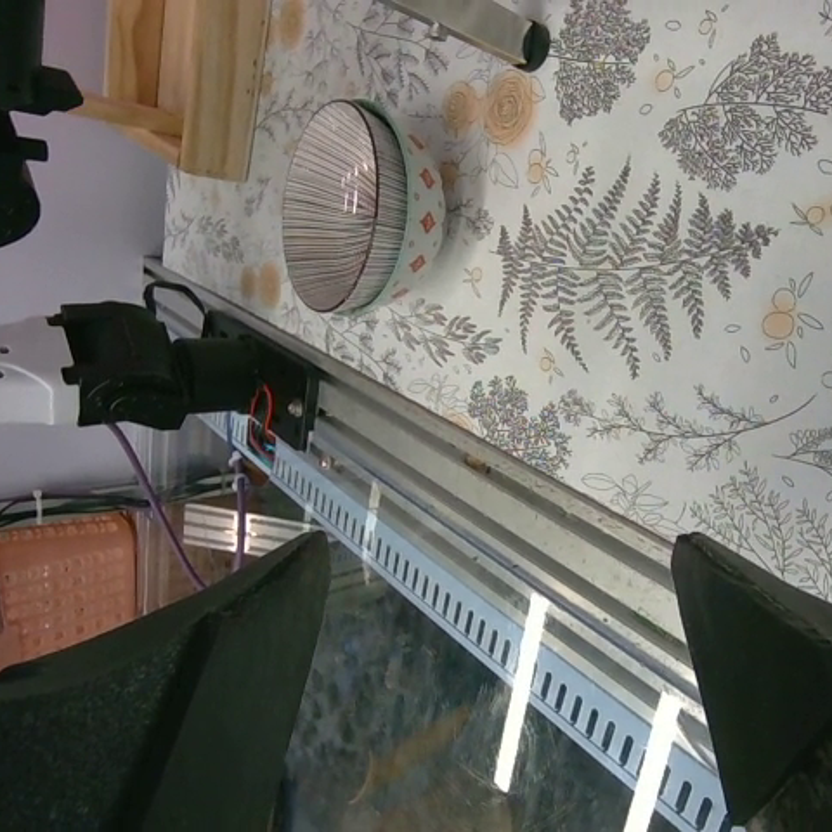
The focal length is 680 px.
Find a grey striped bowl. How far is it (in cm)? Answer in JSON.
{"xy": [345, 207], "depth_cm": 41.9}
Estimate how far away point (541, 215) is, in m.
0.357
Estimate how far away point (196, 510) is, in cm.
76.7
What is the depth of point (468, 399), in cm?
40.7
